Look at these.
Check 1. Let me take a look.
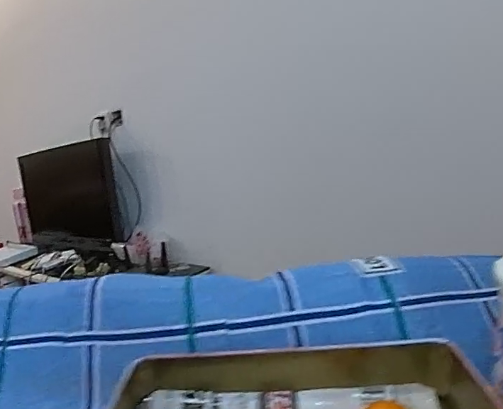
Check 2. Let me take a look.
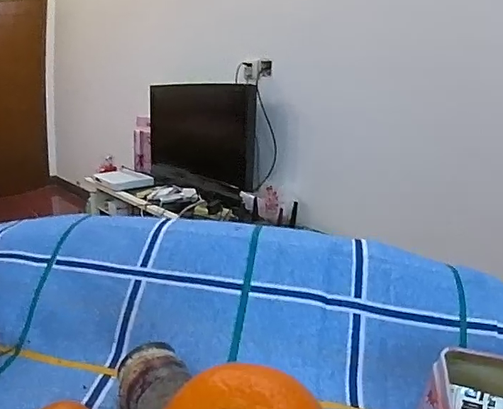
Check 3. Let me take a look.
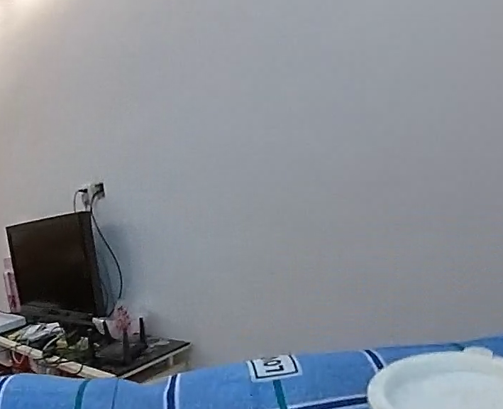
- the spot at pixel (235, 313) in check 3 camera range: 144 centimetres
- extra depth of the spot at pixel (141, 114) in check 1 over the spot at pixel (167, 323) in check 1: 143 centimetres
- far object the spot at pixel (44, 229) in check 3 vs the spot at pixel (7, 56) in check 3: the spot at pixel (7, 56) in check 3
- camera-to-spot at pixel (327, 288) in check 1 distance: 32 centimetres
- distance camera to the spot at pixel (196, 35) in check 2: 215 centimetres
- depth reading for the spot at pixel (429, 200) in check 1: 115 centimetres
